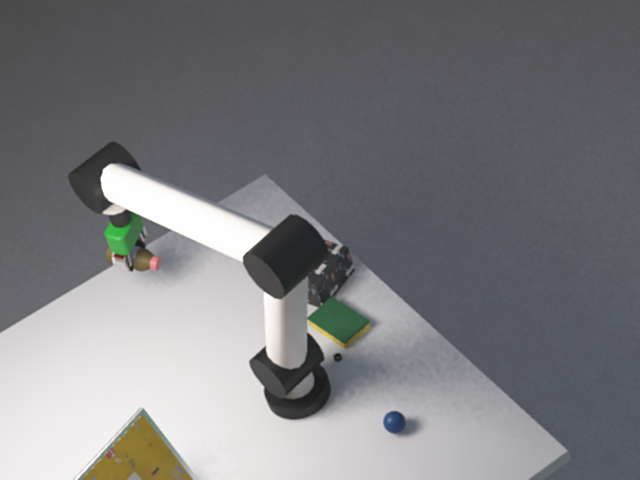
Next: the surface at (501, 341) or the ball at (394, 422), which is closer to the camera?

the ball at (394, 422)

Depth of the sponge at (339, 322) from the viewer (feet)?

8.4 ft

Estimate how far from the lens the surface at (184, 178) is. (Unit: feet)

14.0 ft

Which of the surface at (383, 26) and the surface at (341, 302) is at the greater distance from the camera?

the surface at (383, 26)

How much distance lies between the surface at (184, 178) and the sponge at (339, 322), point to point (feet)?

5.9 ft

